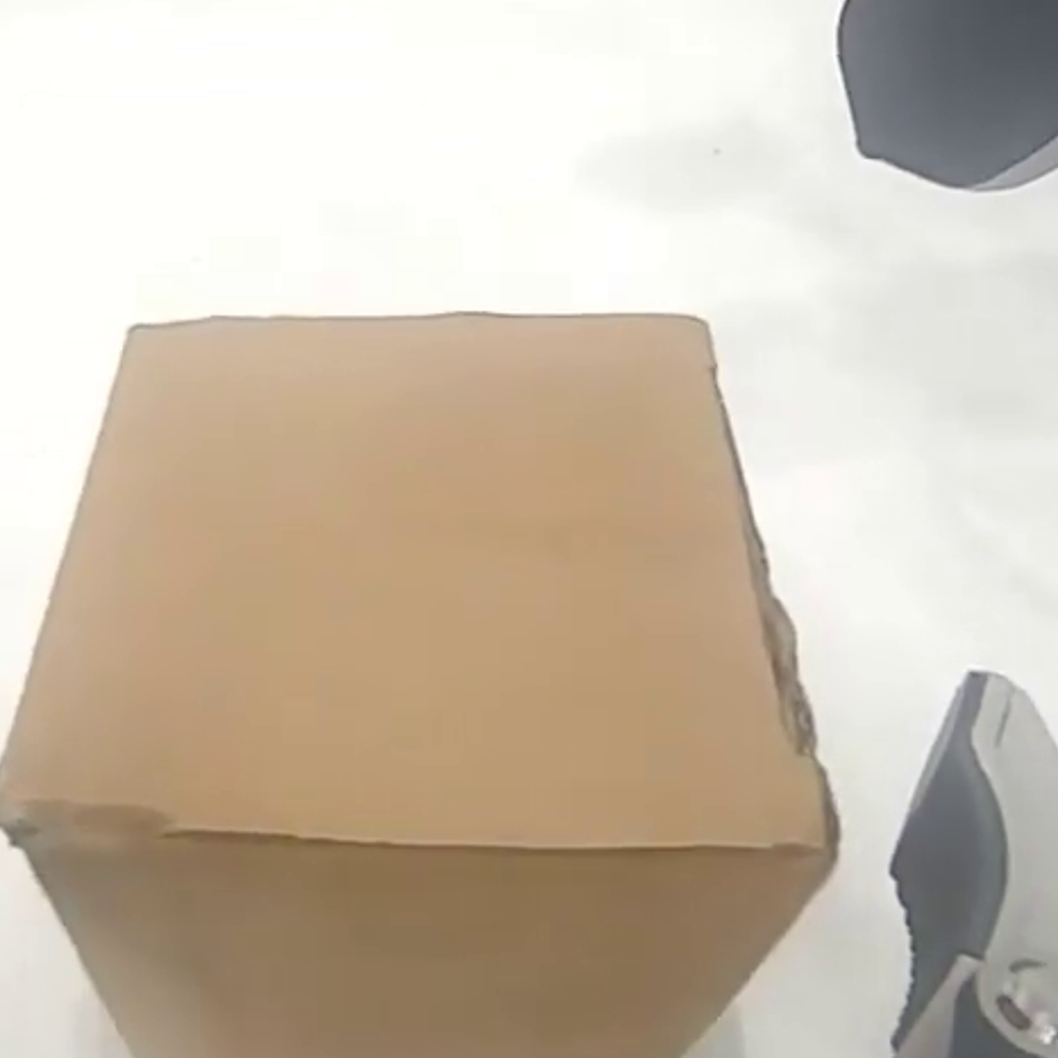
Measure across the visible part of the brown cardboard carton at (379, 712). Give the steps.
Physical span ≈ 7.9 cm
Opposite edges: (16, 715), (804, 709)
Span in the image = √((804 - 16)² + (715 - 709)²) = 788 px
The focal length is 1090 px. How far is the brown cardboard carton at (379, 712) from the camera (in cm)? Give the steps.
Depth = focal length · physical span / span in the image = 1090 · 7.9 / 788 = 10.9 cm
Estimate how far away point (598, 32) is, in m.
0.389
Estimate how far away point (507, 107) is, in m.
0.355
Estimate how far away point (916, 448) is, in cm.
26.0
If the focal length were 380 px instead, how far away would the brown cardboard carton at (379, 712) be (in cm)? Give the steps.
Depth = focal length · physical span / span in the image = 380 · 7.9 / 788 = 3.8 cm
